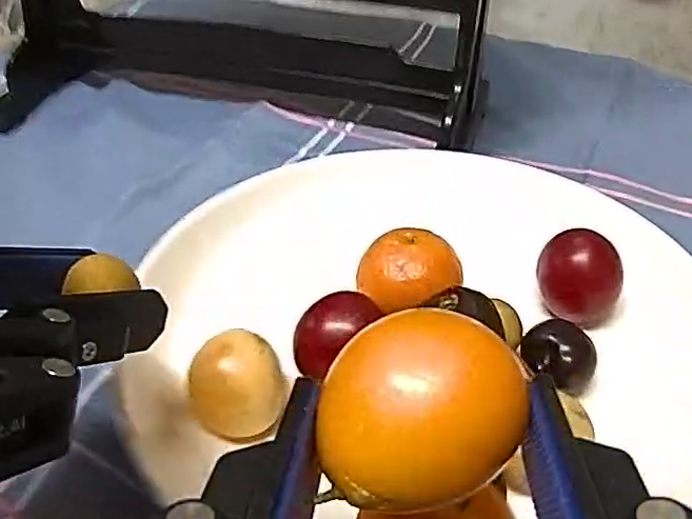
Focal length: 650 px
Is it correct to say that the orange fruit at (x=421, y=416) sits nearer to the camera than the dark purple fruit at (x=555, y=350)?
Yes
If columns are counted from the image's right edge, is the orange fruit at (x=421, y=416)'s column number minus the dark purple fruit at (x=555, y=350)'s negative or positive?
Positive
To bring the orange fruit at (x=421, y=416) horizontally closer to the dark purple fruit at (x=555, y=350), is moving it leftward in the image the wrong way?
Yes
